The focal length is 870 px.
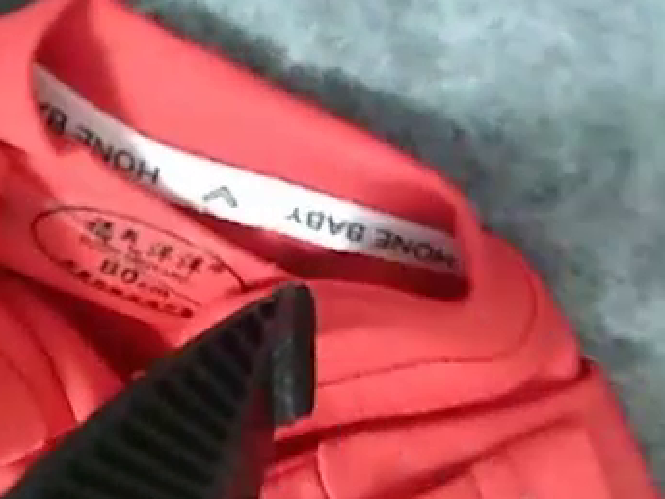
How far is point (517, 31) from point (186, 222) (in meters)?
0.05

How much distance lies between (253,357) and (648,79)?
60mm

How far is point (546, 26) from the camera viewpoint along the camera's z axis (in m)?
0.10

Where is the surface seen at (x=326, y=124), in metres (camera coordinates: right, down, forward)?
(-0.001, -0.016, 0.112)

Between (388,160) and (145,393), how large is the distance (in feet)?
0.14

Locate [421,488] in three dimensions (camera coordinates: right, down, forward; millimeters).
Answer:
(12, 33, 124)

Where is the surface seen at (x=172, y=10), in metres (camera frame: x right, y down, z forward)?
(-0.021, -0.031, 0.111)

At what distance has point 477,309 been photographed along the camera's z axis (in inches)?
4.72

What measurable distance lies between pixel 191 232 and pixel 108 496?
0.139ft

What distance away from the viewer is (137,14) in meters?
0.11

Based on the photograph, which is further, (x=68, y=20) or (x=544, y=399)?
(x=544, y=399)

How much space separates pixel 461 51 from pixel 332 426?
0.186 ft

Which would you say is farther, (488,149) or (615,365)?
(615,365)

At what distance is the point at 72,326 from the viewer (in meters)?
0.15

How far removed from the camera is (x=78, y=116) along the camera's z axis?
115 mm

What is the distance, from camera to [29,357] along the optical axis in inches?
5.59

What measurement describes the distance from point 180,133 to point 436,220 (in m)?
0.04

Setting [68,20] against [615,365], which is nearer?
[68,20]

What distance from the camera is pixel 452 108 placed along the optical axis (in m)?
0.11

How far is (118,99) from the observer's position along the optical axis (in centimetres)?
11.5

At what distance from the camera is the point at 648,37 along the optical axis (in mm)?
98
